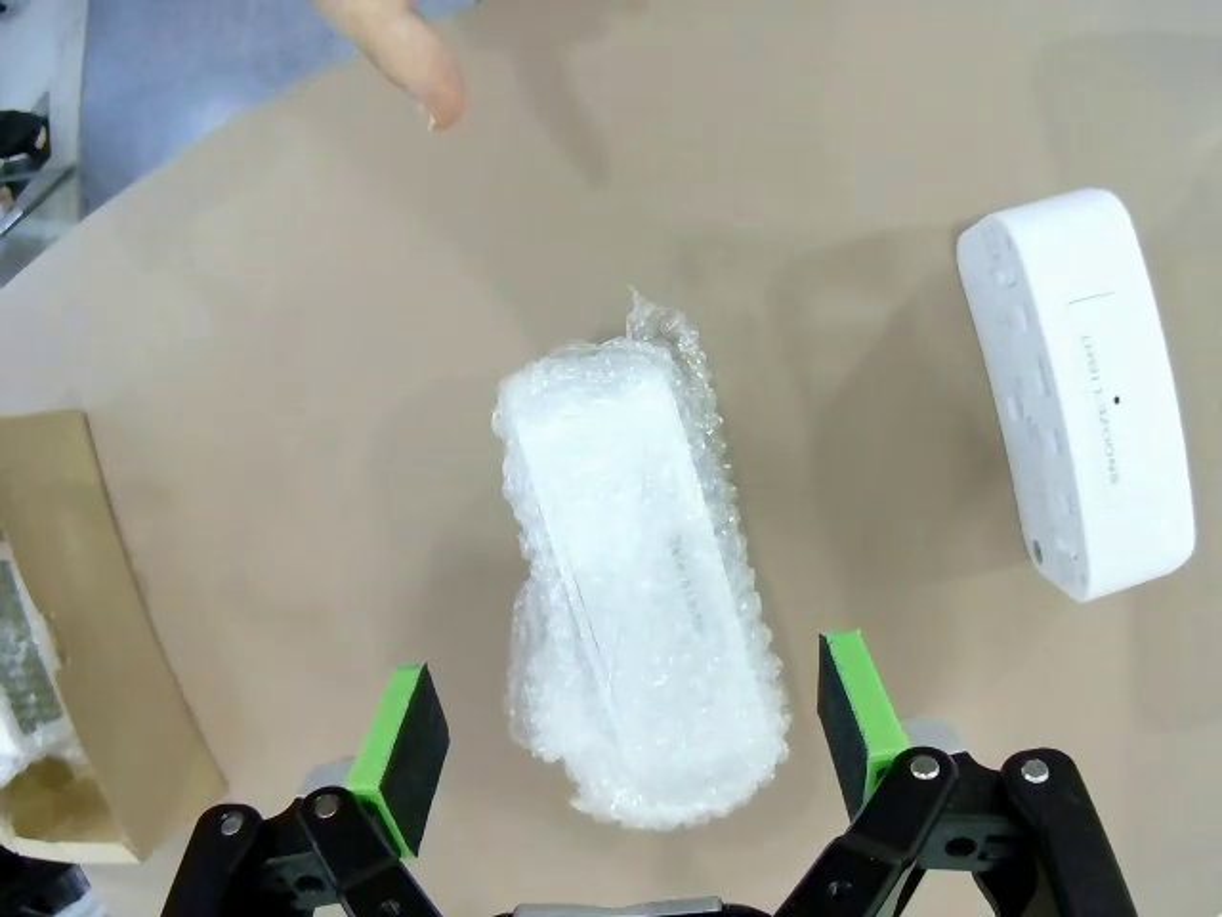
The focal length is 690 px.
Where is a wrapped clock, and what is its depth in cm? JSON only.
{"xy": [642, 572], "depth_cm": 19.8}
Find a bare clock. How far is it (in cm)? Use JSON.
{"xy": [1077, 392], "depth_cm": 18.0}
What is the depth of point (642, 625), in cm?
20.0
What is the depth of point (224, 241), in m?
0.295
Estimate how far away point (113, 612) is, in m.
0.304
